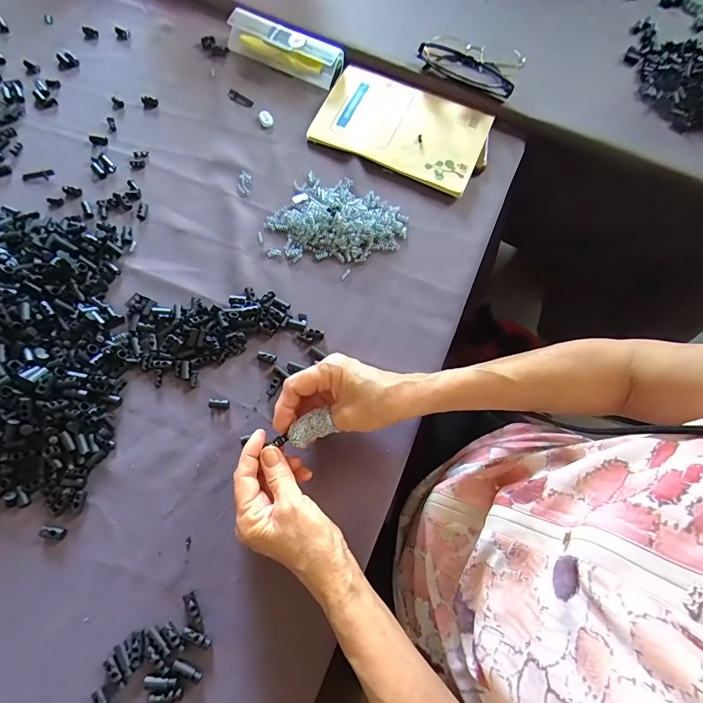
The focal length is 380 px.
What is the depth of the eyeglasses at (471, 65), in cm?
49.2
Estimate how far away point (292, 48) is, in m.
0.485
